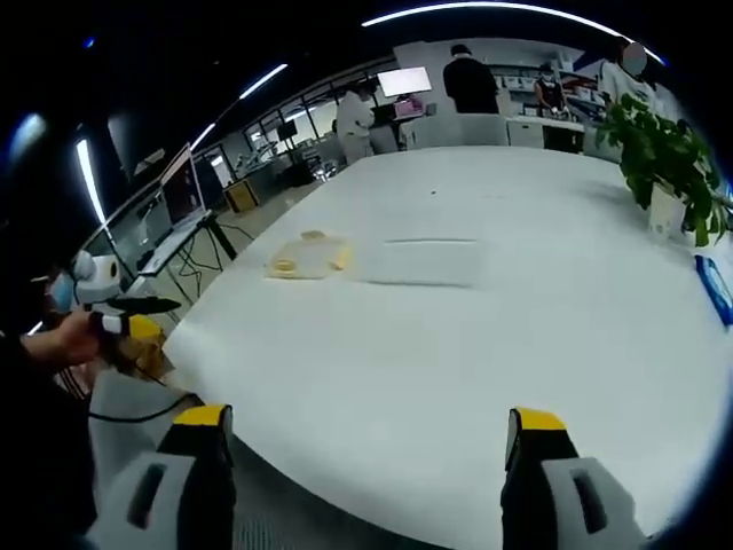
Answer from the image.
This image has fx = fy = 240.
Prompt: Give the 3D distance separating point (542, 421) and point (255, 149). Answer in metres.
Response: About 6.52 metres.

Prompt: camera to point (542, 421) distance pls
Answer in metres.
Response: About 0.07 metres.

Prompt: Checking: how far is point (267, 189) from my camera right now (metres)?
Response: About 4.51 metres.

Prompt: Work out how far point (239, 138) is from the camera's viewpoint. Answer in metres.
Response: About 4.46 metres.

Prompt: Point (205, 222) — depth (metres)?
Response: About 0.59 metres.

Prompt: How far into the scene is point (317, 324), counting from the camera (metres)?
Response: About 0.32 metres.

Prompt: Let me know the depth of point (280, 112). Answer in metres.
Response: About 4.22 metres.

